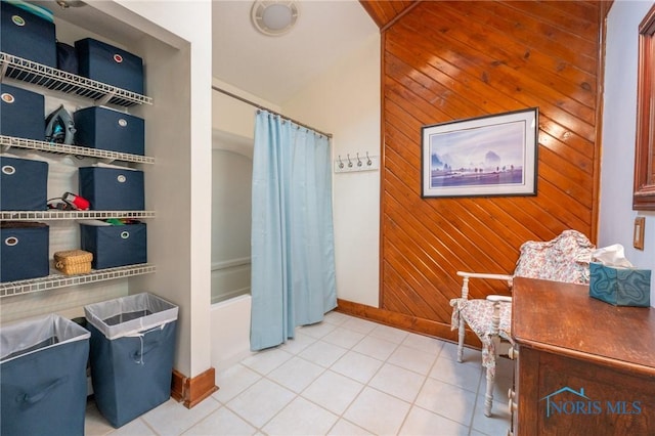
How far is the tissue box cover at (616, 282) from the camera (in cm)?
91.2
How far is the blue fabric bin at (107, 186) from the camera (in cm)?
150.2
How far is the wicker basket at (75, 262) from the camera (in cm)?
136.8
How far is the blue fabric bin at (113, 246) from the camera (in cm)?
151.4
